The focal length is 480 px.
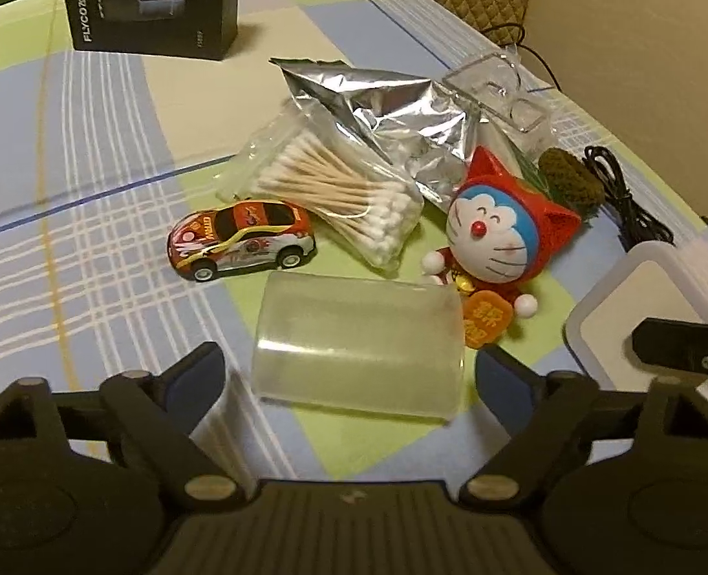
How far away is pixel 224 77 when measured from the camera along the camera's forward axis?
11.36 inches

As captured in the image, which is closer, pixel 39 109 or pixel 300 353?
pixel 300 353

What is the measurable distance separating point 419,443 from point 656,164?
2.588 ft

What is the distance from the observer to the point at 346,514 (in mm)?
59

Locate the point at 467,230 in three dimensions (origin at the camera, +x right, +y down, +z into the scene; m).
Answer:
(0.041, -0.020, 0.169)

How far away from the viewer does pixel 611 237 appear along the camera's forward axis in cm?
25.5

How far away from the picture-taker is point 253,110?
272 mm

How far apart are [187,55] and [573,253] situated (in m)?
0.282

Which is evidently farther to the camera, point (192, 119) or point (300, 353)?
point (192, 119)

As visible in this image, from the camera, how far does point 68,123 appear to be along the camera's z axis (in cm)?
24.2

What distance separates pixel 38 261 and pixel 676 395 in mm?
239

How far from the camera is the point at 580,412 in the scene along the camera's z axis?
0.269ft

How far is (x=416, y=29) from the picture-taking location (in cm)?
37.1

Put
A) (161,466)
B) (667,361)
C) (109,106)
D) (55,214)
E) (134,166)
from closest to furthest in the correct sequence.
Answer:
1. (161,466)
2. (667,361)
3. (55,214)
4. (134,166)
5. (109,106)

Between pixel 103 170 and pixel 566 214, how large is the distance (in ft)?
0.733

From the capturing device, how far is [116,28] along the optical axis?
0.896 ft

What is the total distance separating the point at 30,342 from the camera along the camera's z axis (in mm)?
167

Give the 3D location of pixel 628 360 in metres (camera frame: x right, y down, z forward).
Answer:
(0.114, 0.033, 0.177)

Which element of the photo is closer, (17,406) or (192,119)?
(17,406)

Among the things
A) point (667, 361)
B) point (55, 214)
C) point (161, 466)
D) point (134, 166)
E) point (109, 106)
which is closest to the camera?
point (161, 466)

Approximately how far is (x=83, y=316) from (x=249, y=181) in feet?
0.323

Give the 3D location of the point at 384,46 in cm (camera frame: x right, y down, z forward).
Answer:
(2.4, -18.9, 34.4)

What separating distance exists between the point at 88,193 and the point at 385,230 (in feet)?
0.494
